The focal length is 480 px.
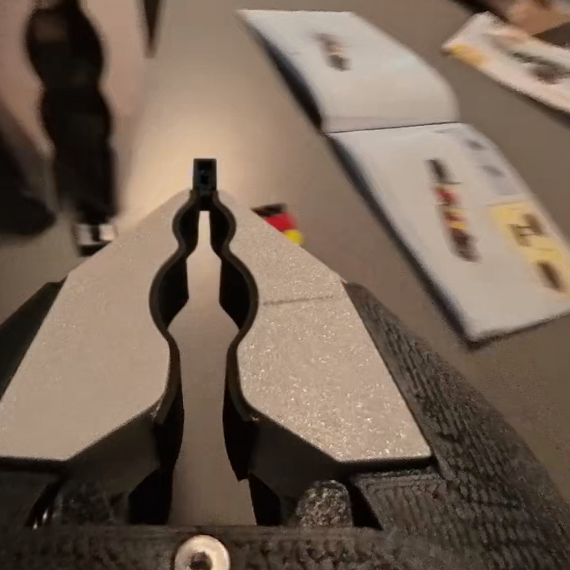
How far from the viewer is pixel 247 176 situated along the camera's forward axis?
0.238 m

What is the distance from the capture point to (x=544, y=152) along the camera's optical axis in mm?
347

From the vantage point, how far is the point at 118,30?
176 mm

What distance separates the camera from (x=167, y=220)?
111mm

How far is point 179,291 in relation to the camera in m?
0.105

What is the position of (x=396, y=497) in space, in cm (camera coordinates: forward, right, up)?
(6.6, 1.3, -2.6)

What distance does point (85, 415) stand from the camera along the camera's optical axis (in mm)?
68

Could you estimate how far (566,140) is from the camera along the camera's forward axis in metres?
0.366

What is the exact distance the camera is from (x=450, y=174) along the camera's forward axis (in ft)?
0.936

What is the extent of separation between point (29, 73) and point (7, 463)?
0.512 feet

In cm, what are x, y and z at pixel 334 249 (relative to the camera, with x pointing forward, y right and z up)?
(23.2, 2.0, 1.9)

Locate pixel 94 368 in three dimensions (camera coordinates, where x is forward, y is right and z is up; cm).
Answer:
(7.5, -3.2, -1.3)

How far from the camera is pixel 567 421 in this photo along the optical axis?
22.7 cm
